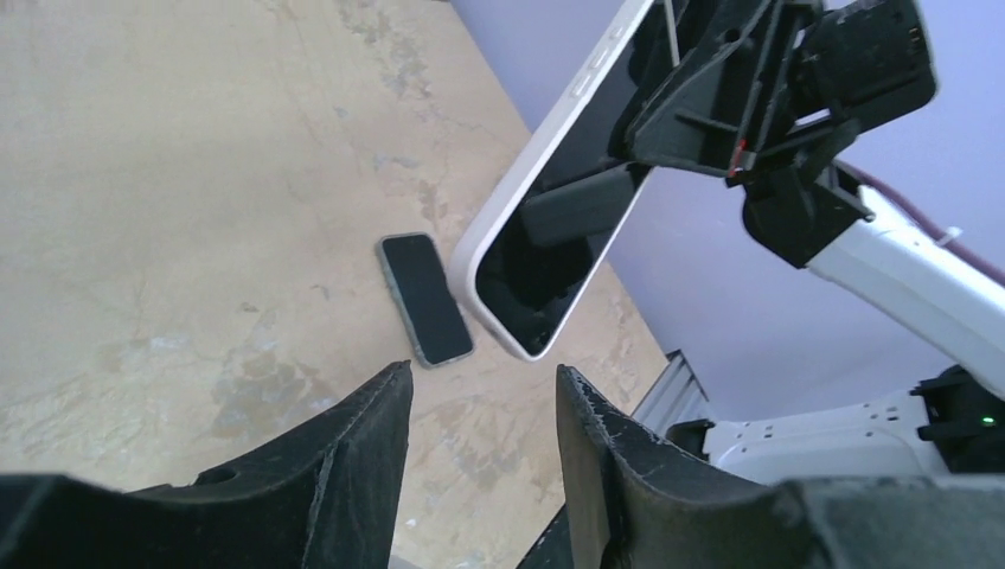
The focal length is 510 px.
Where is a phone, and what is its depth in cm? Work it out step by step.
Location: (407, 251)
Opposite edges: (400, 235), (449, 362)
Apparent span = sqrt((449 - 400)^2 + (362 - 235)^2) = 136 px
True span ≈ 15.1 cm
Distance = focal length * true span / apparent span = 510 * 15.1 / 136 = 56.6 cm
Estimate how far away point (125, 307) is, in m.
0.379
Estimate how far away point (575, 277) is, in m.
0.214
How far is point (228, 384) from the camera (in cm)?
40.4
